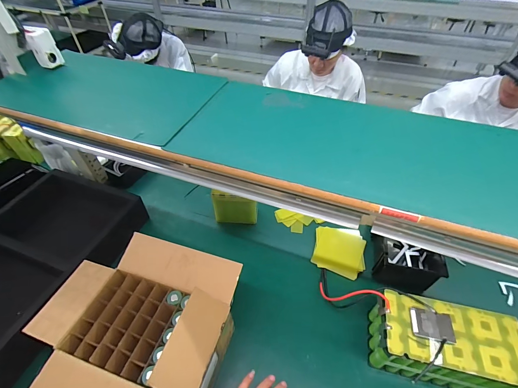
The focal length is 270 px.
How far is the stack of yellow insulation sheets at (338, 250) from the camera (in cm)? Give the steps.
Endpoints: (310, 260), (364, 260)
True span ≈ 16.9 cm
Span in the image = 364 − 310 = 54 px
Depth = focal length × true span / span in the image = 270 × 16.9 / 54 = 84.5 cm
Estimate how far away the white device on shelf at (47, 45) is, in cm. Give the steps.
Endpoints: (30, 26), (52, 69)
True span ≈ 13.2 cm
Span in the image = √((52 − 30)² + (69 − 26)²) = 48 px
Depth = focal length × true span / span in the image = 270 × 13.2 / 48 = 74.2 cm
